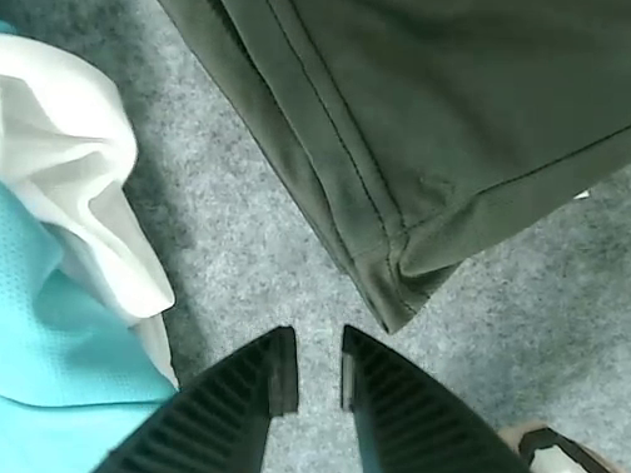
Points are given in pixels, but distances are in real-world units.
> Judging from the image, how far is pixel (x=495, y=248) from pixel (x=363, y=347)? Roughly is fine. Tell me briefly.
98 mm or so.
> Quick one: pixel (x=29, y=318) or pixel (x=574, y=314), which is farther out from the camera? Tell me briefly.
Pixel (x=574, y=314) lies farther out.
> Pixel (x=473, y=19) is less than 200 mm from camera, true? True or false?
true
> the depth at pixel (x=233, y=413)? Roughly is fine. Tell me briefly.
The camera is 100 mm from pixel (x=233, y=413).
> Depth estimate for pixel (x=78, y=408), please. Roughly is fine. Tell me briefly.
Looks like 157 mm.
> Check whether the distance from the camera to pixel (x=495, y=248) is below 100 mm. True or false?
false
> Depth of pixel (x=363, y=347) from the viewer? Roughly is fine. Tell me briefly.
Close to 124 mm.
